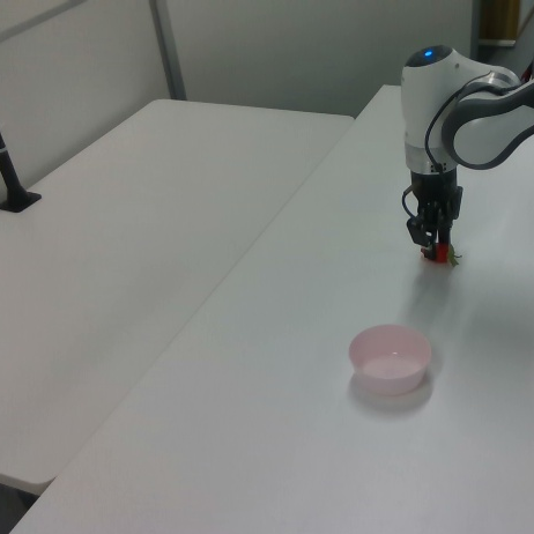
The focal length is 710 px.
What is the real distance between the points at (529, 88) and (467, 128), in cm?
9.3
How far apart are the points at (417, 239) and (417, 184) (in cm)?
10.2
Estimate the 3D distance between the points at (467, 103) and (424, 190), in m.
0.203
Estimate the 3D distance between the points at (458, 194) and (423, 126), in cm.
19.6
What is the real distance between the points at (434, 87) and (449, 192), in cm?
18.7
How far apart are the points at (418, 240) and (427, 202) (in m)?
0.074
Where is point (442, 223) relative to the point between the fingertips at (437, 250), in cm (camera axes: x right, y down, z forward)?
0.7, -4.6, -1.1
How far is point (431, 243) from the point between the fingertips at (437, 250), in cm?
5.6
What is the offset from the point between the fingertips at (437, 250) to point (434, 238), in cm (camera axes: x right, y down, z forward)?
-1.3, -1.8, -5.1
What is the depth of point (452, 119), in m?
0.959
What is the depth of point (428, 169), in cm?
109.4
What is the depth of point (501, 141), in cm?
94.2
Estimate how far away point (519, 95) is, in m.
0.913
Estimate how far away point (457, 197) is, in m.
1.211
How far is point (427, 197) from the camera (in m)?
1.136
